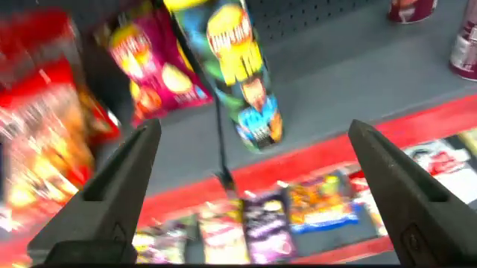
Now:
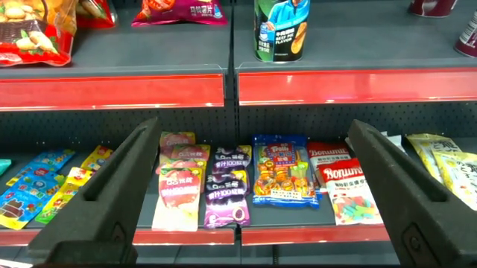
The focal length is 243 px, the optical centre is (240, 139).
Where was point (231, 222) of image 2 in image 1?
[280, 256]
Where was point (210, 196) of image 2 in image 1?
[252, 234]
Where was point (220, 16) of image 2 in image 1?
[204, 95]
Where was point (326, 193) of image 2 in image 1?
[362, 204]
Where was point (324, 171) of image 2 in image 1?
[352, 181]
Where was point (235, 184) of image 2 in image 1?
[272, 216]
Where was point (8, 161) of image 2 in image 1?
hidden
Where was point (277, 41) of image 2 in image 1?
[256, 137]
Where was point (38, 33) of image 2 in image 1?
[65, 183]
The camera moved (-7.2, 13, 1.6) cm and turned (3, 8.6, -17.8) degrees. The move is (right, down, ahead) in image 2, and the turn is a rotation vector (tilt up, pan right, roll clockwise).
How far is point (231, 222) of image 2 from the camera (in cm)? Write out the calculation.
Match in image 1: (280, 256)
Lens distortion: small
Corrected for the turn = (280, 256) rotated by (-3, -8.6, 17.8) degrees = (204, 273)
Disparity in y = 273 - 222 = 51 px
Pixels from centre = 273 - 139 = 134 px
Depth = (focal length × move down - pixels from centre × move ahead) / disparity = (243 × 13 - 134 × 1.6) / 51 = (3159 - 214.4) / 51 = 2944.6 / 51 = 57.7 cm
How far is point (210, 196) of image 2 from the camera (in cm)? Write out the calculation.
Match in image 1: (252, 234)
Lens distortion: small
Corrected for the turn = (252, 234) rotated by (-3, -8.6, 17.8) degrees = (183, 244)
Disparity in y = 244 - 196 = 48 px
Pixels from centre = 244 - 139 = 105 px
Depth = (focal length × move down - pixels from centre × move ahead) / disparity = (243 × 13 - 105 × 1.6) / 48 = (3159 - 168) / 48 = 2991 / 48 = 62.3 cm
